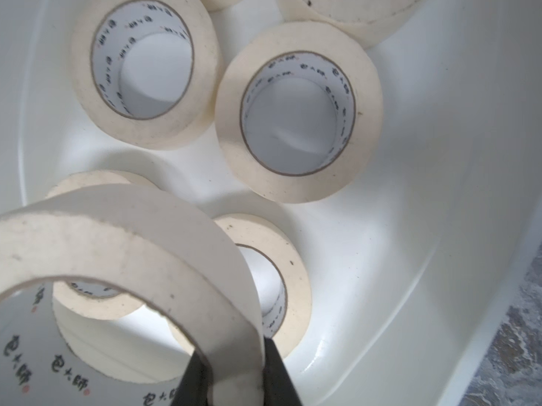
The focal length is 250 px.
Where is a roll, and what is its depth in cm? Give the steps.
Location: (154, 121)
Edge pixels: (72, 73), (220, 73)
Span in the image = 220 - 72 = 148 px
Actual span ≈ 11.8 cm
Depth = focal length × actual span / span in the image = 250 × 11.8 / 148 = 19.9 cm
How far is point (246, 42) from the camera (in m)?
0.211
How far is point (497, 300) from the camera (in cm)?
12.5
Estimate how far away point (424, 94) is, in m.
0.200
